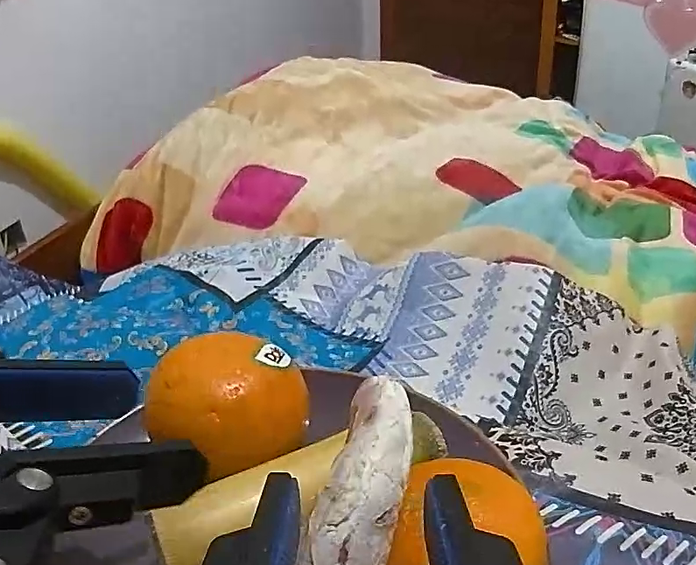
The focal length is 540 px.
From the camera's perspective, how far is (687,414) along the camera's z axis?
26.6cm

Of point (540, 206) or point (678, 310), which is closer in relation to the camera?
point (678, 310)

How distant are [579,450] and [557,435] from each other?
75mm

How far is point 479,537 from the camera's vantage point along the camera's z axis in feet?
0.288

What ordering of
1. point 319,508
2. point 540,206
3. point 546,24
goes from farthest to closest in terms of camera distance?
1. point 546,24
2. point 540,206
3. point 319,508

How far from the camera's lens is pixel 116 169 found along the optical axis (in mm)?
1452

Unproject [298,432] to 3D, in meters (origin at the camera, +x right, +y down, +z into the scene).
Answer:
(-0.019, 0.056, 0.198)

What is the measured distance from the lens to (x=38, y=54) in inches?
43.71

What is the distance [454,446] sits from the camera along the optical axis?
0.683 feet

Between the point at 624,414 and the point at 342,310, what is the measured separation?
22.7cm

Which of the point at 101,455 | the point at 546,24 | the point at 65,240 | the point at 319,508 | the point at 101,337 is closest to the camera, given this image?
the point at 101,455

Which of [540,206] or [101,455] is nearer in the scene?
[101,455]

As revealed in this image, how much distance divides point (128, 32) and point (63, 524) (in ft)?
5.208

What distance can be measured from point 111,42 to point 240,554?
1.564m

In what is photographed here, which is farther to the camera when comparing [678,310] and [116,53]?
[116,53]

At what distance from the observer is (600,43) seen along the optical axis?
5.305 feet

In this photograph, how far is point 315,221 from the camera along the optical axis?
20.07 inches

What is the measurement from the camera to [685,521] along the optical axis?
0.578 ft

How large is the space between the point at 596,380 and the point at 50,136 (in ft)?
4.463

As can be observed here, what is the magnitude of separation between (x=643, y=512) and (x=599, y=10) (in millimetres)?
1893

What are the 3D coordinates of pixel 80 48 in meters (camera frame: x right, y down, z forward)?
(-0.698, -0.646, 1.222)

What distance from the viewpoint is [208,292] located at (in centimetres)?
42.8

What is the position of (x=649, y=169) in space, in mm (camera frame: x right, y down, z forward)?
(478, -198, 765)
